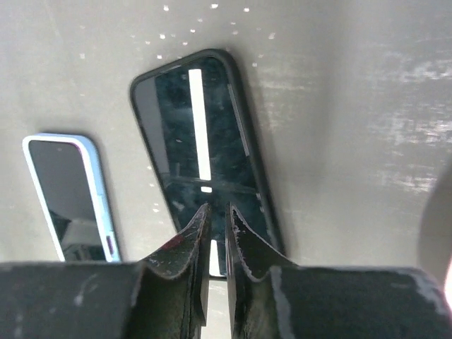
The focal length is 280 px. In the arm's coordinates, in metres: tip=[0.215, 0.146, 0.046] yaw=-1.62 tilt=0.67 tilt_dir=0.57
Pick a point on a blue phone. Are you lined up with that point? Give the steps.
Blue phone: pixel (63, 162)
Going straight down, the gripper lands at: (236, 192)
Gap right in the image: about -0.152 m
Gap up in the image: about 0.000 m
Image right, in the arm's axes = (cos(yaw), sin(yaw)) = (cos(-1.62), sin(-1.62)) = (-0.049, -0.999)
Image up, in the arm's axes = (-sin(yaw), cos(yaw)) = (0.999, -0.049)
Move = gap right * image right + gap up * image up = -0.152 * (-0.049, -0.999) + 0.000 * (0.999, -0.049) = (0.007, 0.152) m
Goal = tip + move = (0.215, 0.146) + (0.007, 0.152) = (0.222, 0.298) m
Length of the move = sqrt(0.007^2 + 0.152^2) = 0.152 m
Lined up (within 0.02 m)? 0.152 >= 0.02, so no
